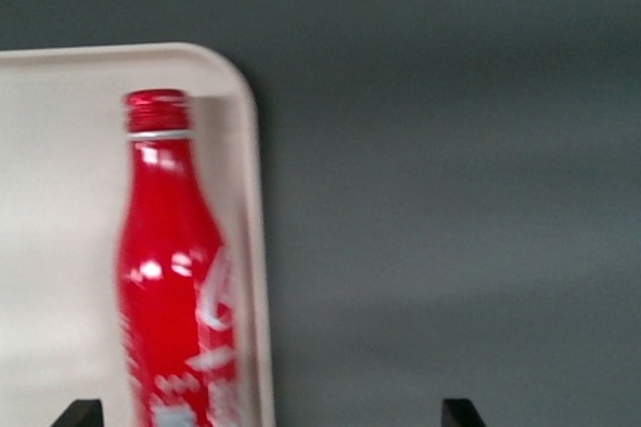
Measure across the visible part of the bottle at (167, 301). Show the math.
True size ~ 4.9 cm
Opposite edges: (119, 307), (233, 294)
Apparent size = sqrt((233 - 119)**2 + (307 - 294)**2) = 115 px
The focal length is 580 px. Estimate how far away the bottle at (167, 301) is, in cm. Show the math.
Distance from the camera = focal length * true size / apparent size = 580 * 4.9 / 115 = 24.7 cm
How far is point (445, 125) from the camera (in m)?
0.283
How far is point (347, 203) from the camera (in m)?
0.285
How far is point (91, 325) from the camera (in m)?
0.287
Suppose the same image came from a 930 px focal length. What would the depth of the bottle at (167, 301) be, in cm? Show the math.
Distance from the camera = focal length * true size / apparent size = 930 * 4.9 / 115 = 39.6 cm
